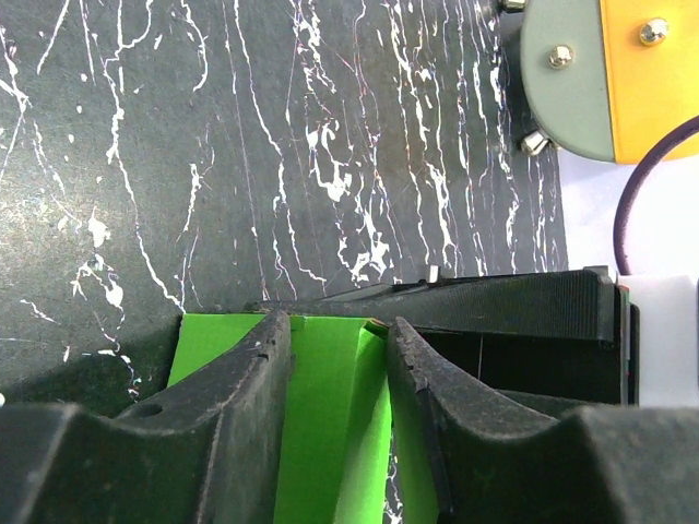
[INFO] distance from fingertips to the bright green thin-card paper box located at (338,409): 27 mm
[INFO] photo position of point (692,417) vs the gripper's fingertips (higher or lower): lower
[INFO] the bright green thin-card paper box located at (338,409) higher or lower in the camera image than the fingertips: lower
